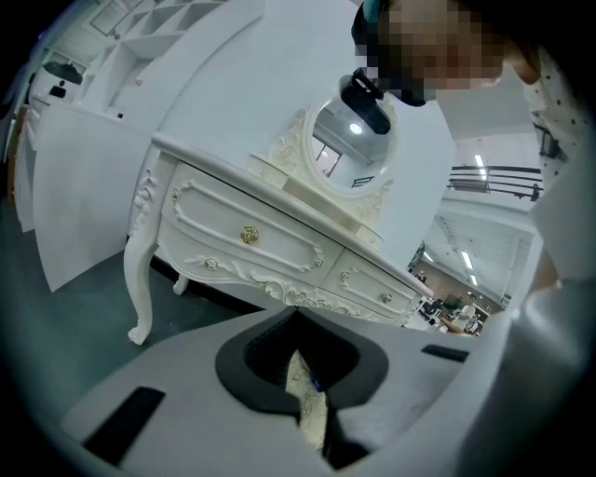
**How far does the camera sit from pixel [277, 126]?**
54.8 cm.

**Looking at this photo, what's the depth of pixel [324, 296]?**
34.2 cm.

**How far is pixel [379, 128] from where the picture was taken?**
61.1 cm.

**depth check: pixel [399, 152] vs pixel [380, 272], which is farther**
Pixel [399, 152].

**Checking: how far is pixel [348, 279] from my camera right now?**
33.8 cm.

